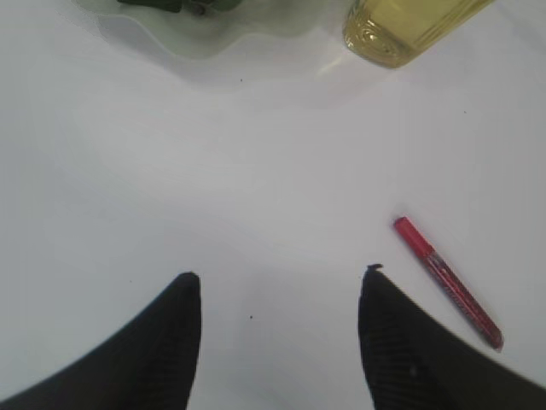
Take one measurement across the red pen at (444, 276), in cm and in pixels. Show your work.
True size ≈ 13.0 cm
Opposite edges: (398, 219), (502, 347)
Apparent size = √((502 − 398)² + (347 − 219)²) = 165 px
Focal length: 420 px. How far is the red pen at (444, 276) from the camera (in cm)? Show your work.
Depth = focal length × true size ÷ apparent size = 420 × 13.0 ÷ 165 = 33.1 cm
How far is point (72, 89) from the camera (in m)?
0.294
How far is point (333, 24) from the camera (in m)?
0.326
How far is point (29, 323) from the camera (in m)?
0.283
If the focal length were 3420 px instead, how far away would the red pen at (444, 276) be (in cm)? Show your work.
Depth = focal length × true size ÷ apparent size = 3420 × 13.0 ÷ 165 = 269.5 cm
